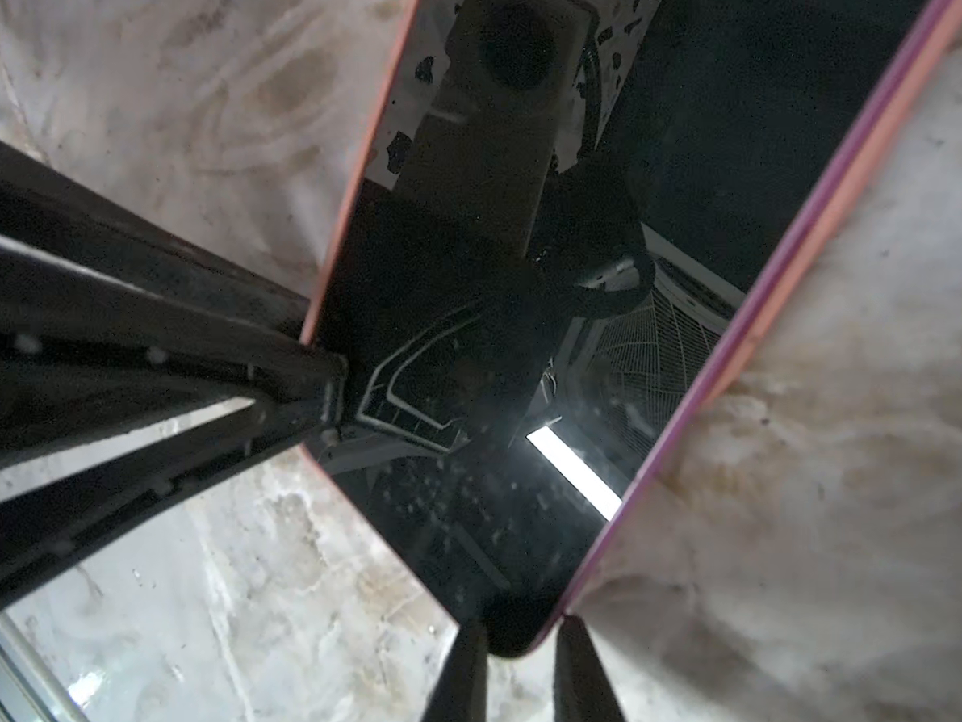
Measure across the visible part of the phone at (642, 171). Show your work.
Physical size ≈ 7.6 cm
Edge pixels: (407, 26), (803, 271)
Apparent size = √((803 − 407)² + (271 − 26)²) = 466 px
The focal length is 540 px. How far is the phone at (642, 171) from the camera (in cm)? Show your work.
Depth = focal length × physical size ÷ apparent size = 540 × 7.6 ÷ 466 = 8.8 cm
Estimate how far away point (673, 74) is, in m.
0.081
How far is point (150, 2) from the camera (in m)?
0.133
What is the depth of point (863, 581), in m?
0.085
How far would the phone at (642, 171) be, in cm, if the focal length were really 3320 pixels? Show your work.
Depth = focal length × physical size ÷ apparent size = 3320 × 7.6 ÷ 466 = 54.1 cm
